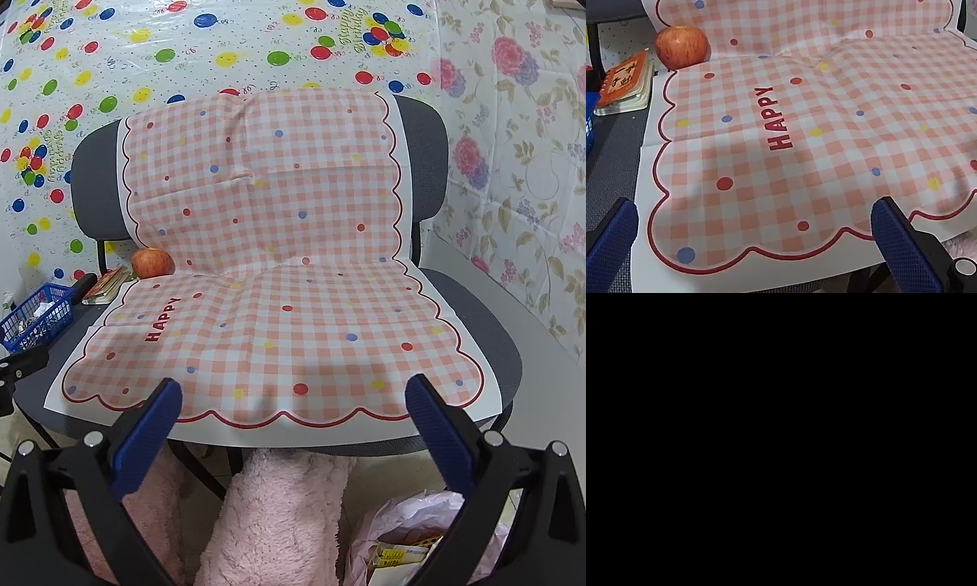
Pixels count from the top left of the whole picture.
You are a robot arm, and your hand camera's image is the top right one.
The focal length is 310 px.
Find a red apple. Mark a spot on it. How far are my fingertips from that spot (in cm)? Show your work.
Where the fingertips would meet: pixel (751, 197), depth: about 13.1 cm
Red apple: pixel (683, 47), depth: about 43.7 cm
Forward = object depth - fingertip depth = 43.7 - 13.1 = 30.6 cm
Right of the fingertips: about -10.1 cm
Down from the fingertips: about -13.7 cm
Total distance = sqrt(forward^2 + right^2 + down^2) = sqrt(30.6^2 + (-10.1)^2 + (-13.7)^2) = 35.0 cm
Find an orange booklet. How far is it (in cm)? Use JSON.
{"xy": [626, 79], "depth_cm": 40.1}
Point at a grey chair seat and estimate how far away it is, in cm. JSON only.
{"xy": [590, 192], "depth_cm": 28.2}
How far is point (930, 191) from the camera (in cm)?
25.5
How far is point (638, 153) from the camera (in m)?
0.324
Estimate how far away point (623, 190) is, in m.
0.285
